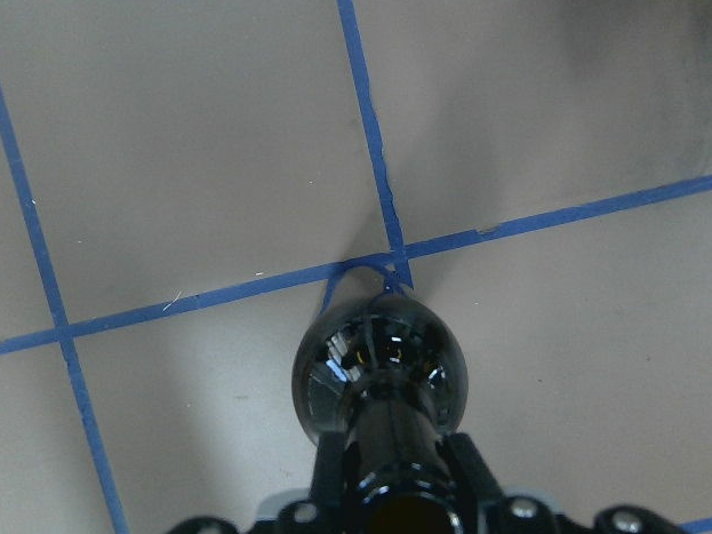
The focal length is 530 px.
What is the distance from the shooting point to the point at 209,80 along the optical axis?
1.145ft

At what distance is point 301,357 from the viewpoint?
0.21 metres

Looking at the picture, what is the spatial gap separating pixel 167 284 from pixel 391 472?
0.922 ft

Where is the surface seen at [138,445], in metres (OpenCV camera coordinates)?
(-0.155, 0.128, 0.379)

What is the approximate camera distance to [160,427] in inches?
14.83

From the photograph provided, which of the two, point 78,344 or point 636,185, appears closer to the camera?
point 636,185

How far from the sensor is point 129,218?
36.1 cm

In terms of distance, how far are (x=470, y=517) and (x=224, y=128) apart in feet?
0.97

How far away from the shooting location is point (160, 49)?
34.8cm

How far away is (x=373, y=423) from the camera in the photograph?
0.15 meters

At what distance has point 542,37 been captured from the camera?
0.34 m

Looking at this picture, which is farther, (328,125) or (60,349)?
(60,349)

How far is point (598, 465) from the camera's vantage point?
370mm

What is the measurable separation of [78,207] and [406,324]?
27.0cm

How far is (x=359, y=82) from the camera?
1.136 feet

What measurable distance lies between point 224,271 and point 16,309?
0.15 meters

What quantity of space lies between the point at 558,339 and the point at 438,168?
0.14 m

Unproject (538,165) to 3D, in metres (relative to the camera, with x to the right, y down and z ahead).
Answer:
(0.121, -0.067, 0.348)

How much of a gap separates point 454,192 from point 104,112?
0.24 m

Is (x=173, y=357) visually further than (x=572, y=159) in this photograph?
Yes

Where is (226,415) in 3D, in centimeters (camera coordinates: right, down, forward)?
(-9.1, 10.5, 37.4)
